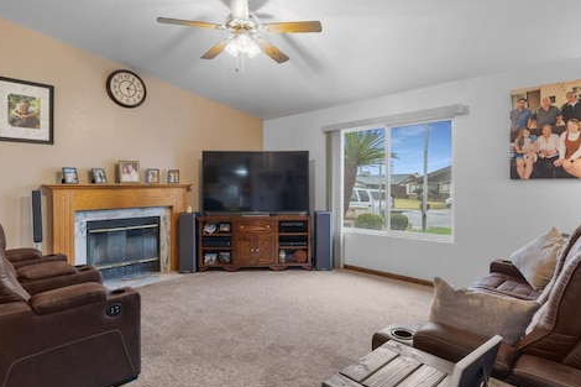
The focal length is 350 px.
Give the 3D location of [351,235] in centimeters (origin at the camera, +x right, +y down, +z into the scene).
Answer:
(89, 60, 503)

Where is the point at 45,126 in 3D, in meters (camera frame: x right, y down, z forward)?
(-2.77, -0.76, 4.01)

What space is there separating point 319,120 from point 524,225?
3.03 metres

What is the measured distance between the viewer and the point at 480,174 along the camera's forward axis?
12.1ft

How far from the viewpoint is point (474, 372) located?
90 centimetres

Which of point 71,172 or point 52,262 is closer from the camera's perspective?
point 52,262

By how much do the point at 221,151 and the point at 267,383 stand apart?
12.0 ft

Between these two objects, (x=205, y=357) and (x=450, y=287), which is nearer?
(x=450, y=287)

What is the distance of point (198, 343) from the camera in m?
2.75

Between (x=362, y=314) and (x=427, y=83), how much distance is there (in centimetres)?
267

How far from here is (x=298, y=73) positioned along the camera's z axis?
419 centimetres

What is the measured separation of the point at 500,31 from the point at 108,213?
15.3ft

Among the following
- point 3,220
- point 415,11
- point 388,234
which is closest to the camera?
point 415,11

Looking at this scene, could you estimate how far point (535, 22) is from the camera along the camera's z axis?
2.67 meters

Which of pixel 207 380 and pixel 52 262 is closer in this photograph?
pixel 207 380

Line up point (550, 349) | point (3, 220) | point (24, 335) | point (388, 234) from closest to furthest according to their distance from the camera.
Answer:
point (550, 349) < point (24, 335) < point (3, 220) < point (388, 234)

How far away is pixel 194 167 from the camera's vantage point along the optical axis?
5387 mm

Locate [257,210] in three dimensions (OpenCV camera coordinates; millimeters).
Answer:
(-475, 248, 5192)

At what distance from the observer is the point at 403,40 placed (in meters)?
3.18

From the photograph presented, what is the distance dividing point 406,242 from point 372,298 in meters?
1.01

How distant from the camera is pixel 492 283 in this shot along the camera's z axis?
265 cm

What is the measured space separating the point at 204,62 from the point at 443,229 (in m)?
3.52

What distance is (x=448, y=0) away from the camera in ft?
8.33
